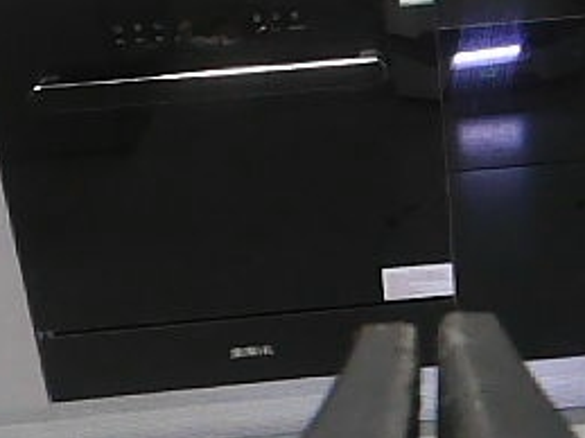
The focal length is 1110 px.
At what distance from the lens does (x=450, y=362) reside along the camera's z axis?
104mm

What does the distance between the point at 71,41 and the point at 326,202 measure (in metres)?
0.39

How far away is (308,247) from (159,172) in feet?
0.75

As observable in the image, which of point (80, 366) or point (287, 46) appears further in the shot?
point (80, 366)

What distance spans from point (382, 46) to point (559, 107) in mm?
252

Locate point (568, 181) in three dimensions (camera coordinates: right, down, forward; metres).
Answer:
(0.376, -0.049, 1.505)

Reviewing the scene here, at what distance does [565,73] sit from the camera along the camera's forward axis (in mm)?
1436

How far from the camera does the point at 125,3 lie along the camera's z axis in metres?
1.42

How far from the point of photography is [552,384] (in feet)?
5.43

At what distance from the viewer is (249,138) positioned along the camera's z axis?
1.49 meters

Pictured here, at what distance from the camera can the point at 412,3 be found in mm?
1404

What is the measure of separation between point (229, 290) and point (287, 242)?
110 millimetres

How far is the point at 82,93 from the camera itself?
4.822 feet

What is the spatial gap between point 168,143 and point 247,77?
14.3cm

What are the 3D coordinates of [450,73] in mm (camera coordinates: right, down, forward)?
(206, -190, 1443)

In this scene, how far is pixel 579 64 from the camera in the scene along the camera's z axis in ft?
4.69

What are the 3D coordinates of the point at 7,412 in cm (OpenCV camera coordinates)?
(-40.1, 27.2, 169.7)

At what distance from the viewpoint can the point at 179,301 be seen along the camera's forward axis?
5.271 ft

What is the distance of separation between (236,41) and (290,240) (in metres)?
0.29
